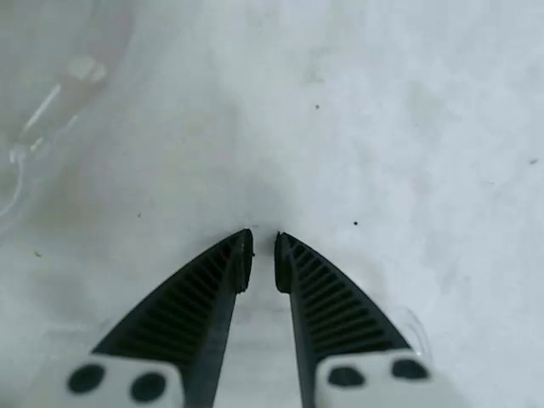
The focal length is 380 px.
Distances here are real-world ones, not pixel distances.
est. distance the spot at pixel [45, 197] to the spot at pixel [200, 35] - 8.2 centimetres
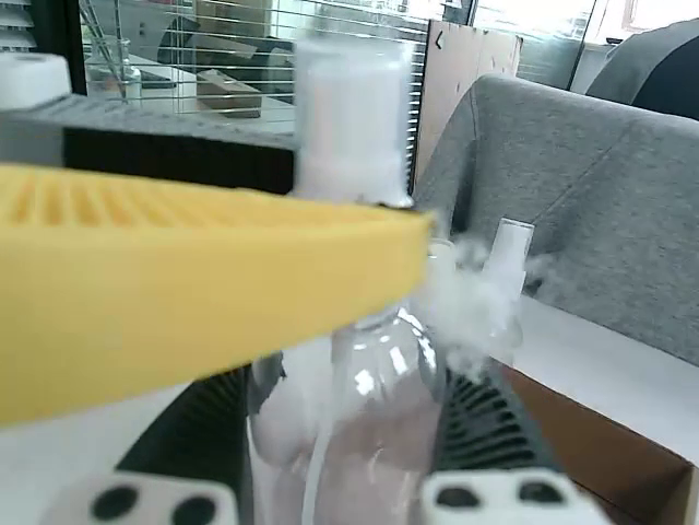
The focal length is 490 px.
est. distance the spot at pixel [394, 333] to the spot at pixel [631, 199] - 40.5 centimetres
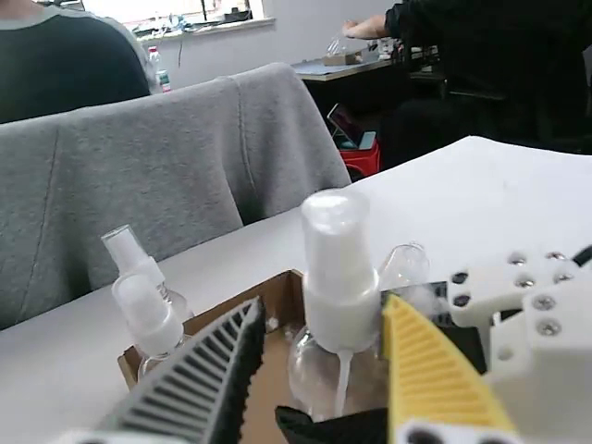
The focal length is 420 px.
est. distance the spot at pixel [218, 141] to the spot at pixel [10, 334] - 32.5 centimetres
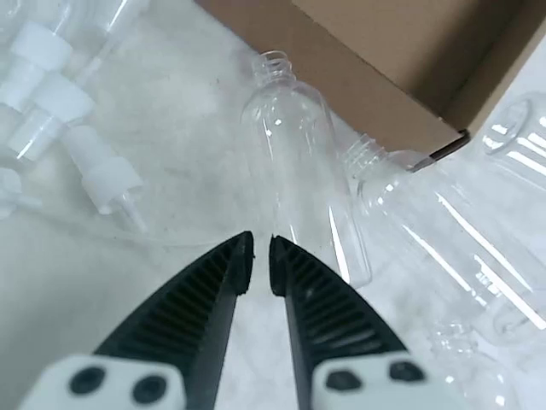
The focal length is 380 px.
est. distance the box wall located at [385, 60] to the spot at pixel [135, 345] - 22.2 centimetres
